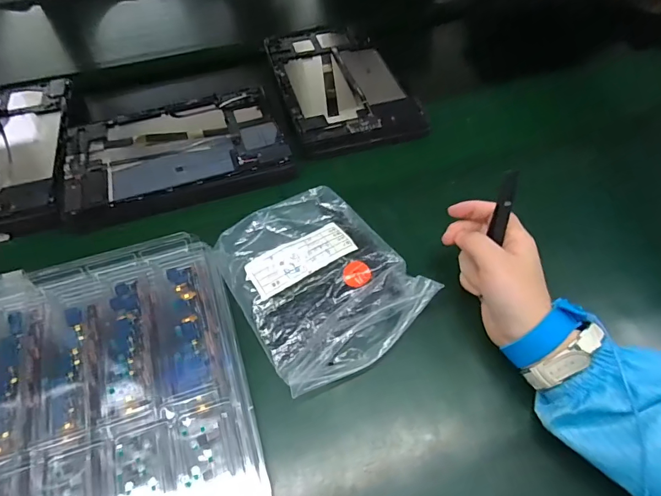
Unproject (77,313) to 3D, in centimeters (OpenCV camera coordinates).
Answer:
(-19.8, 5.2, 32.2)

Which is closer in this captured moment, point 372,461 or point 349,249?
point 372,461

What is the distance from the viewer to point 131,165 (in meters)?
0.443

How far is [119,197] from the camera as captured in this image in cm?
41.6

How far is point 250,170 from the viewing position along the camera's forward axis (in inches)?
17.19

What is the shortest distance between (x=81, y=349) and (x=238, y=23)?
37.27 inches

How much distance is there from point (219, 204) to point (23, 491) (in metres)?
0.271

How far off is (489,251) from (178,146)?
0.343m

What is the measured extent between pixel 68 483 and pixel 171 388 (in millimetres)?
79

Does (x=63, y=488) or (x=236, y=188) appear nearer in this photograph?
(x=63, y=488)

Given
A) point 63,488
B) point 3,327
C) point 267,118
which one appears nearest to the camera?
point 63,488

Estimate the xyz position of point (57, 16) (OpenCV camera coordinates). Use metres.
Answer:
(-0.510, -0.431, 0.766)

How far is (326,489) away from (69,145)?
1.423 ft

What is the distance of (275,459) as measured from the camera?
0.961 feet

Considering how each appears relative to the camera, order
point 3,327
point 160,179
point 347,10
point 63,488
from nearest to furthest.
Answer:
point 63,488
point 3,327
point 160,179
point 347,10

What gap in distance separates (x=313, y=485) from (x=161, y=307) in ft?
0.579

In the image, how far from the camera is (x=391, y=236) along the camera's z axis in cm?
40.6

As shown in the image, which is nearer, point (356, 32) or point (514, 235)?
point (514, 235)

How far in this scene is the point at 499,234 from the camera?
1.035 ft

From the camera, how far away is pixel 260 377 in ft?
1.062

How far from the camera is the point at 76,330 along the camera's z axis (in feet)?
1.035

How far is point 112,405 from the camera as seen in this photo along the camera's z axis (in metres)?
0.284

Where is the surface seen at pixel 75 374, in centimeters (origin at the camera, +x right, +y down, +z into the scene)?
(-18.7, 9.2, 30.0)
